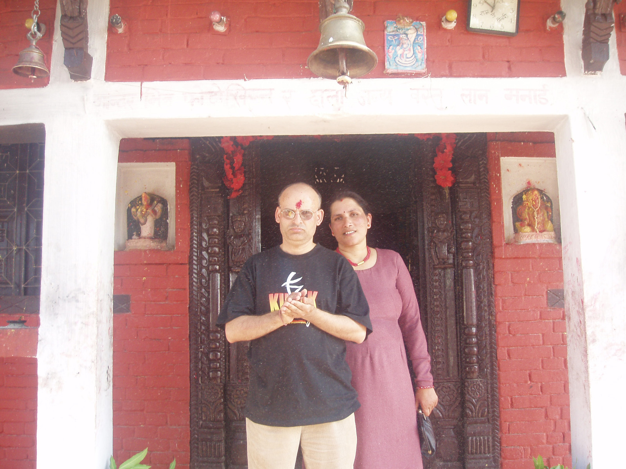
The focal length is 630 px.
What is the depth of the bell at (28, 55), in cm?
221.5
